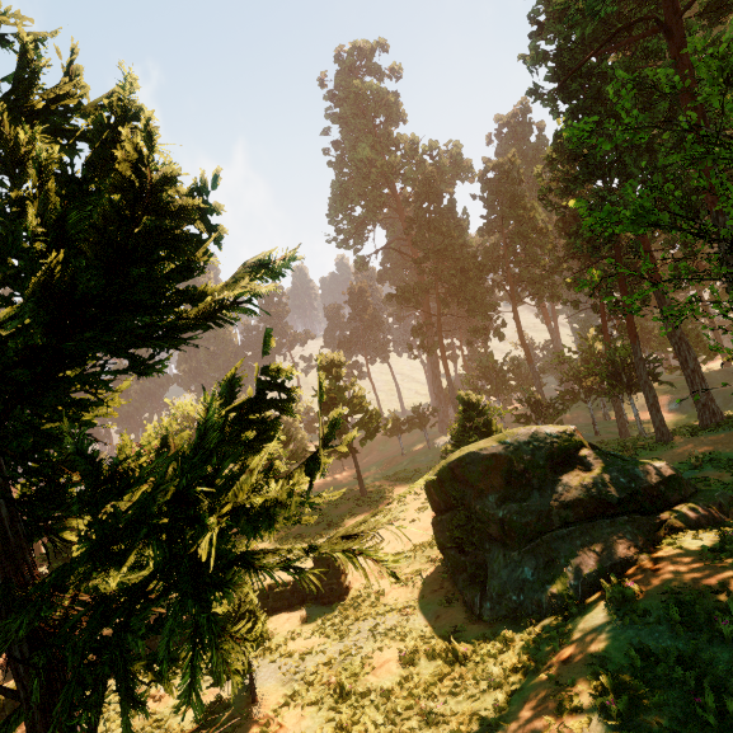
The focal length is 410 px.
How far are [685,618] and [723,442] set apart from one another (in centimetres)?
1680

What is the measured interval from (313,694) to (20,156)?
13.1 metres

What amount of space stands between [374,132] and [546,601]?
51.4 metres

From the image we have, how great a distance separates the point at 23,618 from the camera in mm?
2685

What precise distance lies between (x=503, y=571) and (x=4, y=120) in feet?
44.6

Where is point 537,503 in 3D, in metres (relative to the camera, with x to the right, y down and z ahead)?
(4.95, 3.96, 11.78)

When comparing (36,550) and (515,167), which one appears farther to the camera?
(515,167)

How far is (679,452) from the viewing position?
20696mm

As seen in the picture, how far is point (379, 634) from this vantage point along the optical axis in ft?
42.9

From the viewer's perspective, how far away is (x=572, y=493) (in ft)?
37.9

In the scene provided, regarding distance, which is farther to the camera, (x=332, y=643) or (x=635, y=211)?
(x=332, y=643)

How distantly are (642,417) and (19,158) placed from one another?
49645 millimetres

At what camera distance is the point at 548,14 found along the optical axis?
27896 mm

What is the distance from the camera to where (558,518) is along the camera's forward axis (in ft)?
37.9

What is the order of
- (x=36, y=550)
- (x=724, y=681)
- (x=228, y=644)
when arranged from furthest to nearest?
(x=36, y=550) → (x=724, y=681) → (x=228, y=644)

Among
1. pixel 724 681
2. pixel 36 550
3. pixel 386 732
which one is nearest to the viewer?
pixel 724 681

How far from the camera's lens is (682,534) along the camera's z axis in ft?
35.8

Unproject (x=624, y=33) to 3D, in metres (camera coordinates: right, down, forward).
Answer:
(15.66, -20.21, 24.79)

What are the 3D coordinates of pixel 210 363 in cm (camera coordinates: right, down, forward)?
(-3017, -47, 7820)

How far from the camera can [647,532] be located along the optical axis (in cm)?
1089

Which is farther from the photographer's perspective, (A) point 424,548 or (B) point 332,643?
(A) point 424,548

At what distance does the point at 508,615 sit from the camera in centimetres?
1136

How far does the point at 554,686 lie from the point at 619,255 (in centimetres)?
2525
